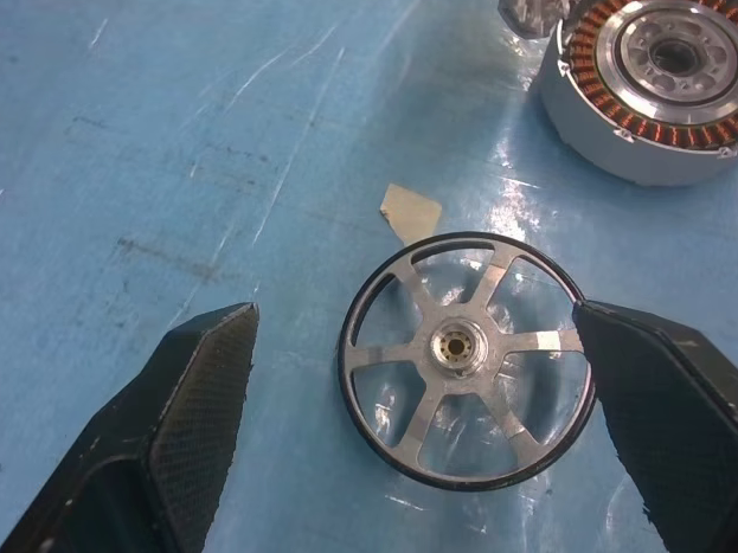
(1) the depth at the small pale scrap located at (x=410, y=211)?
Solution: Its depth is about 0.191 m.
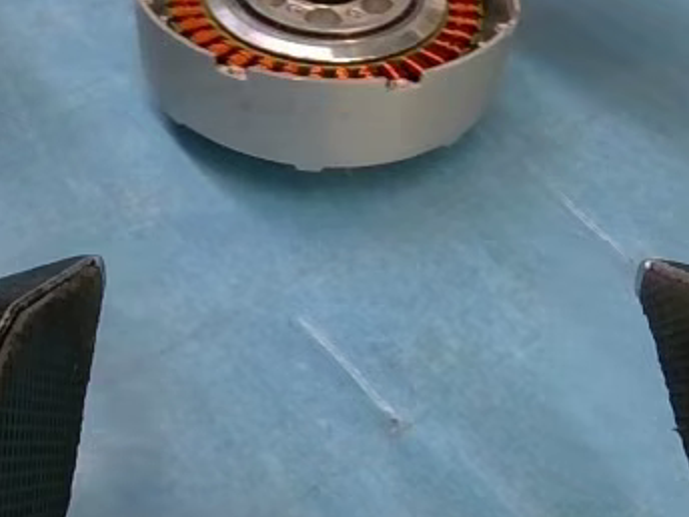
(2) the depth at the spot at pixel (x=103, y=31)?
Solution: Its depth is about 0.223 m.
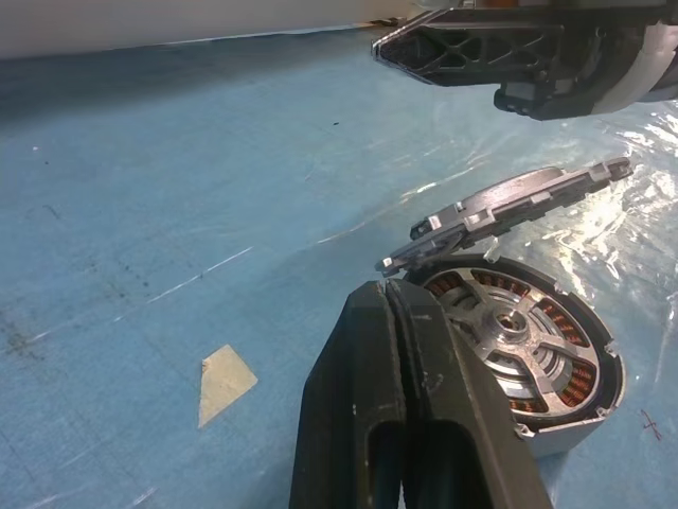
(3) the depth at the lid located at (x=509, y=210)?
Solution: Its depth is about 0.160 m.
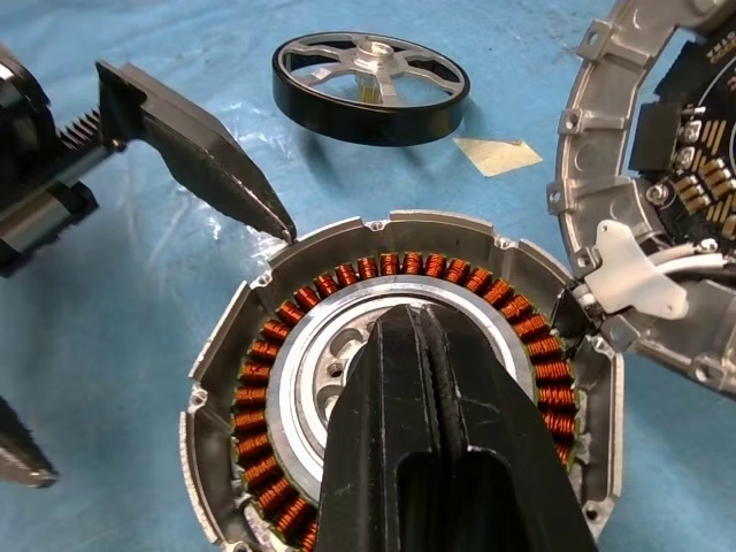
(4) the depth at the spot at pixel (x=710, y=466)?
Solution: Its depth is about 0.112 m.
